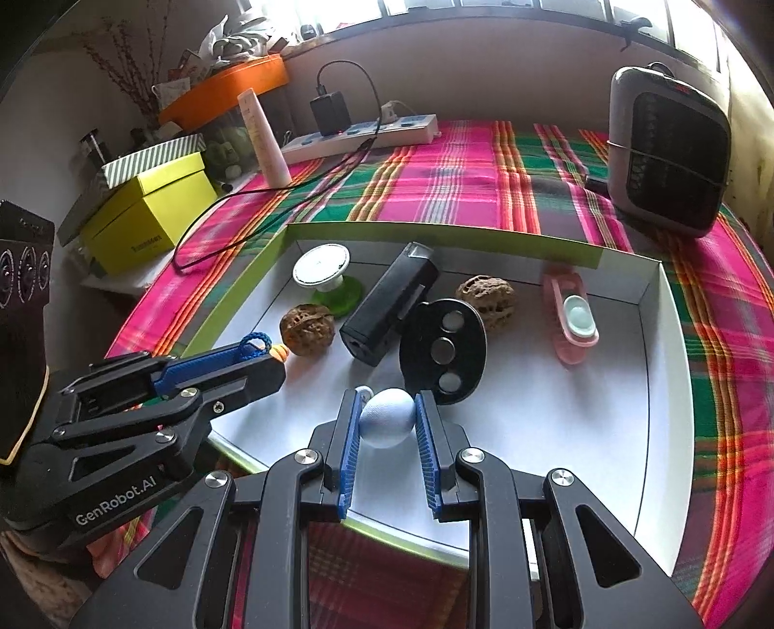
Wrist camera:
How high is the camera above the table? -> 129 millimeters.
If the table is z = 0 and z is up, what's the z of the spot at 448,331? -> 26 millimeters.
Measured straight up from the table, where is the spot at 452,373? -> 16 millimeters.
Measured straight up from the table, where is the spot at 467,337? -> 26 millimeters.
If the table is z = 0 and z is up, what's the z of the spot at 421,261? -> 28 millimeters.
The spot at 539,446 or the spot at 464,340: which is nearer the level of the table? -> The spot at 539,446.
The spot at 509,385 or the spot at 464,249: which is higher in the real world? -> The spot at 464,249.
